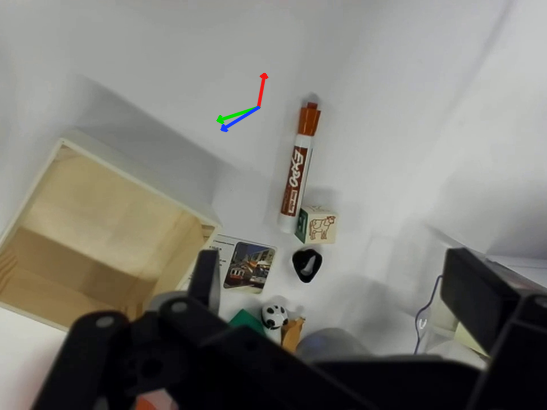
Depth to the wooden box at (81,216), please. approx. 13.8 inches
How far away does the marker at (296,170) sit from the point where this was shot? approx. 14.9 inches
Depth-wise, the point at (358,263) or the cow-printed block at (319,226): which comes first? the cow-printed block at (319,226)
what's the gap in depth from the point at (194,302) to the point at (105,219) approx. 9.5 inches
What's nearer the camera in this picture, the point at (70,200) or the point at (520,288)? the point at (70,200)
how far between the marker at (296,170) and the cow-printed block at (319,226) approx. 2.2 inches
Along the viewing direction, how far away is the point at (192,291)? approx. 4.9 inches
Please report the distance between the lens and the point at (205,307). approx. 4.5 inches
